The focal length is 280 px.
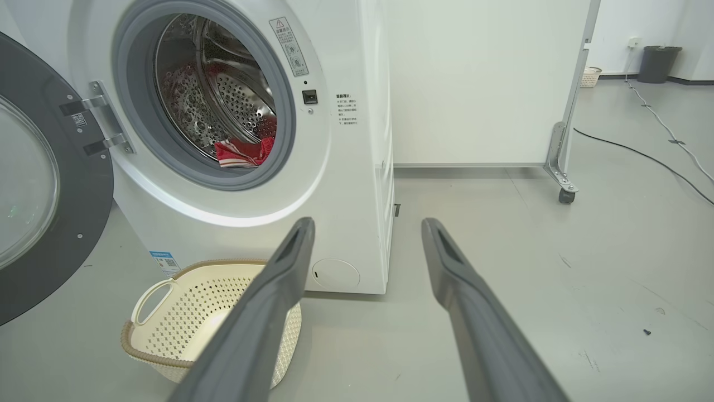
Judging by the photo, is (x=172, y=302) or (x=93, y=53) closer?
(x=93, y=53)

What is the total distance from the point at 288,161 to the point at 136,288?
63.6cm

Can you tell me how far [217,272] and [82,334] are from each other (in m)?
0.40

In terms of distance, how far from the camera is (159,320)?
0.51 m

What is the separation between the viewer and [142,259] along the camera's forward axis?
0.86m

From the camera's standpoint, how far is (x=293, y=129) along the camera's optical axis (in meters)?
0.45

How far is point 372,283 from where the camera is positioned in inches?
23.64

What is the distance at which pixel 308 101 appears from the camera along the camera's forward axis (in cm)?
41.6

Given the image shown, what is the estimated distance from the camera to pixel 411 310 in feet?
2.00

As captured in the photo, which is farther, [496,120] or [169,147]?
[496,120]

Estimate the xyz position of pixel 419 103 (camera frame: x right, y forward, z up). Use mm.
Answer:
(211, 920, 401)

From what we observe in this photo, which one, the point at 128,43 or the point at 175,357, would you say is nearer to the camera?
the point at 128,43

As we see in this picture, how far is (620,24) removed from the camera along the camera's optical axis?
201.8 cm

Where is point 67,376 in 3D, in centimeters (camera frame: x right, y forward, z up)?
(-61.1, 53.9, -32.7)

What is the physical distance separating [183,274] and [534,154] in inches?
44.37

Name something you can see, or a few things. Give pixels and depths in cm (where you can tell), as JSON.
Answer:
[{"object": "dark bin", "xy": [658, 64]}, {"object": "wheeled white panel", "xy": [560, 162], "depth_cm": 96.0}]

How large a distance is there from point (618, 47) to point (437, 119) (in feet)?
8.01

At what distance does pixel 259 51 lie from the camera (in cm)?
38.4
